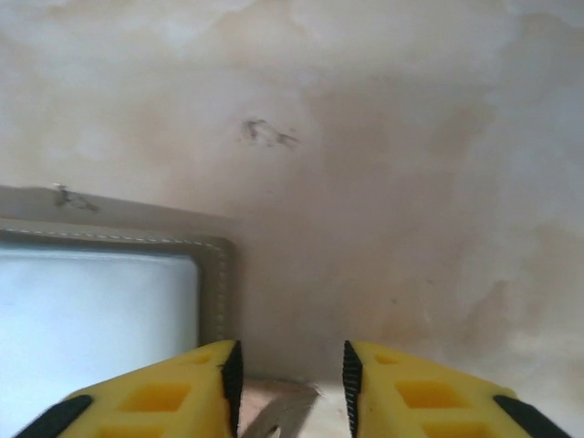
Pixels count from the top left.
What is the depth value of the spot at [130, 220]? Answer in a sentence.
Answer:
I'd estimate 9.4 centimetres.
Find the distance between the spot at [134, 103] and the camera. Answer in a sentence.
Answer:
It's roughly 8.8 centimetres from the lens.
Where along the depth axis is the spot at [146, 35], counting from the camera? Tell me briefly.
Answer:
8.4 centimetres or so.
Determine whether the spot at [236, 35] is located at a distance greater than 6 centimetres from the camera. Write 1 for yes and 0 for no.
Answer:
1
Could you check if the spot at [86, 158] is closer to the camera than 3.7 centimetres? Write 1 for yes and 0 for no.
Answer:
0
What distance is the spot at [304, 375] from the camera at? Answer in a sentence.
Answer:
I'd estimate 10.1 centimetres.
